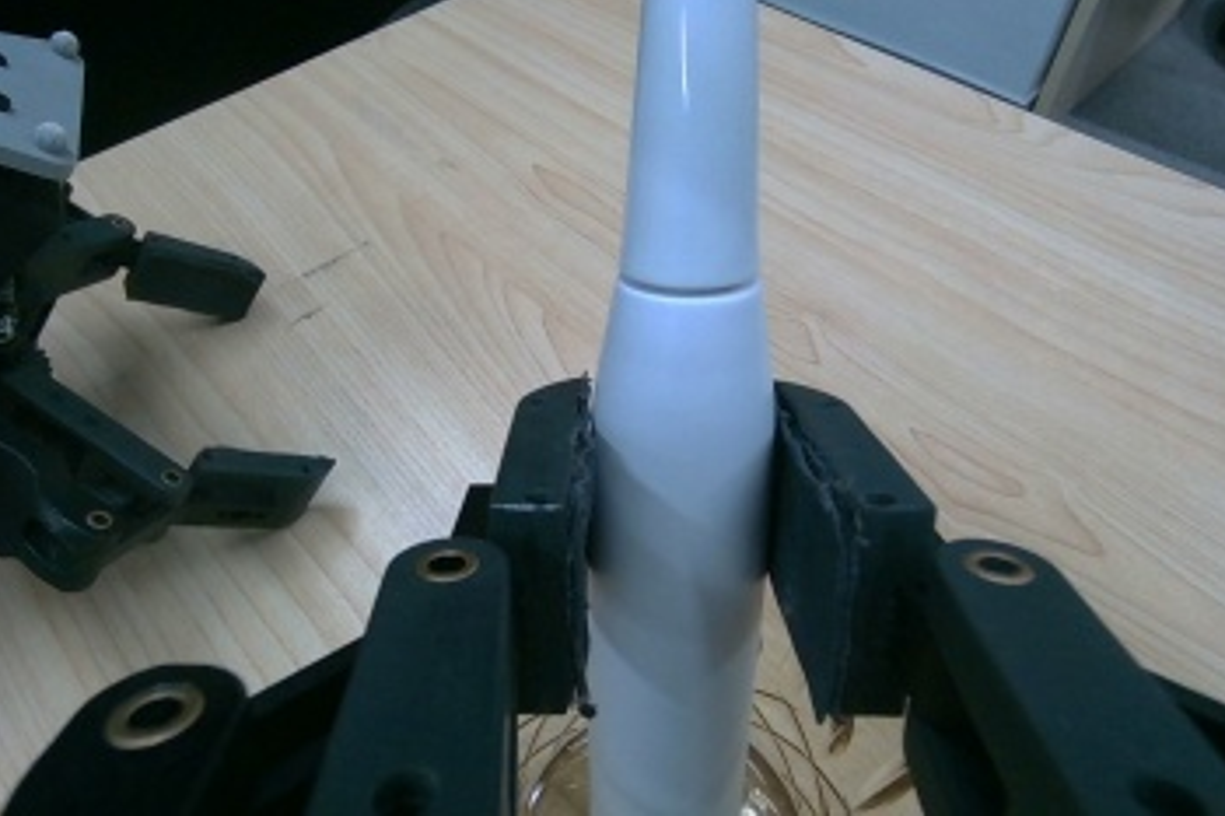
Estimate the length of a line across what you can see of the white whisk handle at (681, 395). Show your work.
Real span ≈ 2.2 cm
Edges: (593, 394), (771, 397)
Apparent span = √((771 − 593)² + (397 − 394)²) = 178 px
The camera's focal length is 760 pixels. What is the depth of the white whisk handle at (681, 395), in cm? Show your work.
Depth = focal length × real span ÷ apparent span = 760 × 2.2 ÷ 178 = 9.4 cm
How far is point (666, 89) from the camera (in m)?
0.082
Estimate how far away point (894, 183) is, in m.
0.312
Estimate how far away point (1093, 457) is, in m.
0.230
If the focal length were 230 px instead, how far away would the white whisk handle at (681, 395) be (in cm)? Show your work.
Depth = focal length × real span ÷ apparent span = 230 × 2.2 ÷ 178 = 2.8 cm
